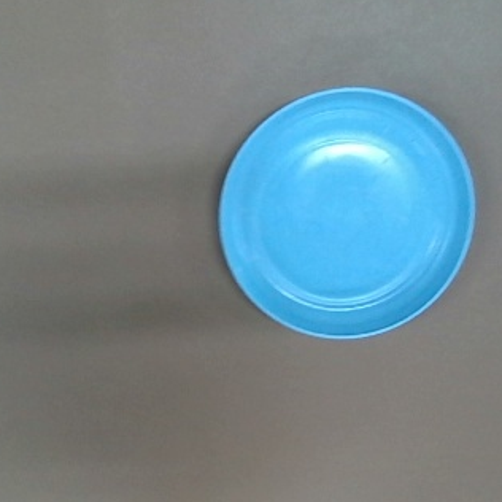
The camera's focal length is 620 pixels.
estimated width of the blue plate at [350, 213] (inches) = 7.8
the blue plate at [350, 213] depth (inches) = 19.4
